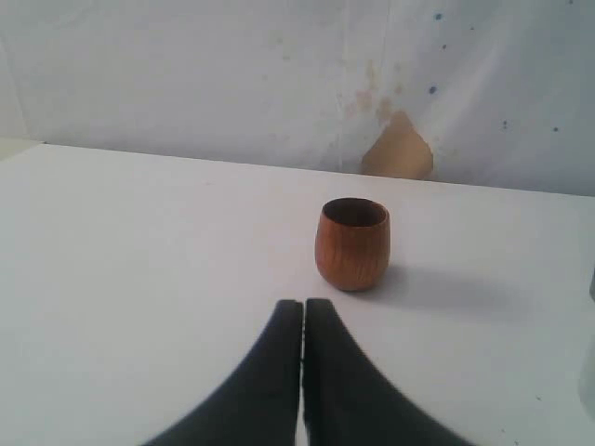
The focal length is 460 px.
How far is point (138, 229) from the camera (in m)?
0.564
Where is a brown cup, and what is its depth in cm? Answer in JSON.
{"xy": [351, 250], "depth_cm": 42.6}
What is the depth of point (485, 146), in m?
0.723
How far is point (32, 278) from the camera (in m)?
0.464
